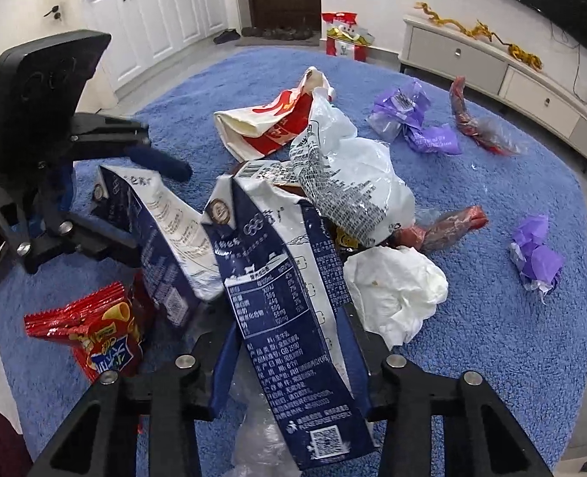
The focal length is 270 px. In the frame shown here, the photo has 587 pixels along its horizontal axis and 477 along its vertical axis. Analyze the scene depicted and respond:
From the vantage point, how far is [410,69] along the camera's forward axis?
128.9 cm

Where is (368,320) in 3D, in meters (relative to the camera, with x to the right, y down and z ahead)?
(0.039, 0.042, 0.128)

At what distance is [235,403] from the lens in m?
0.13

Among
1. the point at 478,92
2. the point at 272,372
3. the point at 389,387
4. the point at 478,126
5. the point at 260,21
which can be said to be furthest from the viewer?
the point at 260,21

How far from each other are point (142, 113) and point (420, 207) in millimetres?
384

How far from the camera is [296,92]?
23.9cm

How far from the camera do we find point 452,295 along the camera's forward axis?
153 millimetres

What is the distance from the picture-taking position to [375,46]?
1386mm

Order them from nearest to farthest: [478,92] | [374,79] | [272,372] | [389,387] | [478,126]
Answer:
[389,387], [272,372], [478,126], [374,79], [478,92]

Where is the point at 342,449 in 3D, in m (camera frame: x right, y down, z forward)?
(0.021, 0.090, 0.086)

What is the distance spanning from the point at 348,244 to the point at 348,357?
68 mm

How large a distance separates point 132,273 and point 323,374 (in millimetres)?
162

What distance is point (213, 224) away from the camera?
123 mm

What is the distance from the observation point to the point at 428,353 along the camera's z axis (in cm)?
13.6

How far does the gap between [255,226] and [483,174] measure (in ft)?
0.77

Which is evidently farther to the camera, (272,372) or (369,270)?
(369,270)

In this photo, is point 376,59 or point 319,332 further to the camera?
point 376,59

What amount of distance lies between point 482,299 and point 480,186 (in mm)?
115

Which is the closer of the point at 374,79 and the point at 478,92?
the point at 374,79

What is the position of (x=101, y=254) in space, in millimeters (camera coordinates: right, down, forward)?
(-112, 9, 125)

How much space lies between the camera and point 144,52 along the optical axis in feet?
4.58

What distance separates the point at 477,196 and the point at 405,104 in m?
0.10

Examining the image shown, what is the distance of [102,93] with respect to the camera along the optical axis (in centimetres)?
132.6
